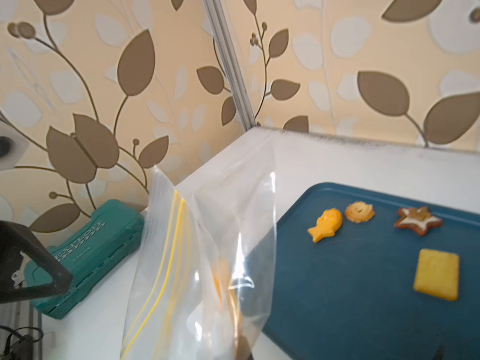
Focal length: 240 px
Q1. From the viewpoint of someone looking out from the camera, is the brown iced star cookie near <419, 220> on their right or left?
A. right
B. left
A1. A

Q2. Would the brown iced star cookie near <419, 220> be cut away before the middle if you cropped the photo bit by bit from its right side?
A. no
B. yes
A2. B

